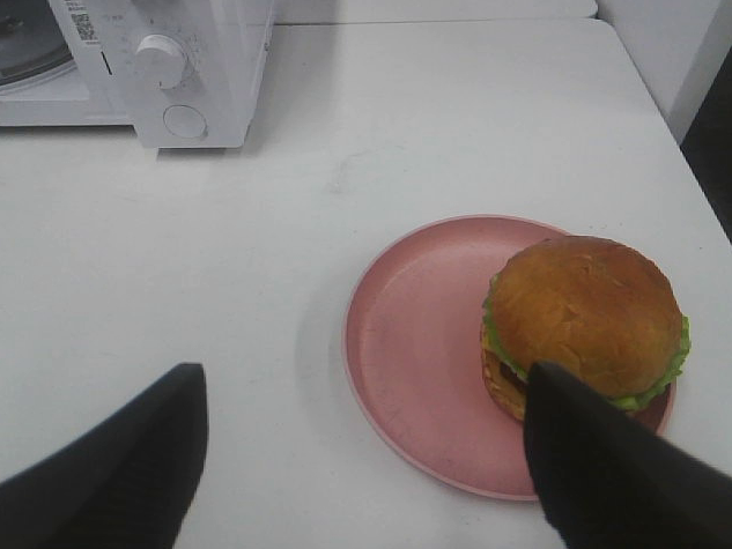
From where the picture was taken, pixel 172,147 is about fifty-two centimetres away.
From the lens, pixel 362,342 is about forty centimetres away.
Pixel 403,247 sits forty-three centimetres from the camera.
In camera coordinates, pixel 198,95 has a depth of forty-seven centimetres.
Between pixel 684,421 and pixel 162,511, the one lying at greater depth is pixel 684,421.
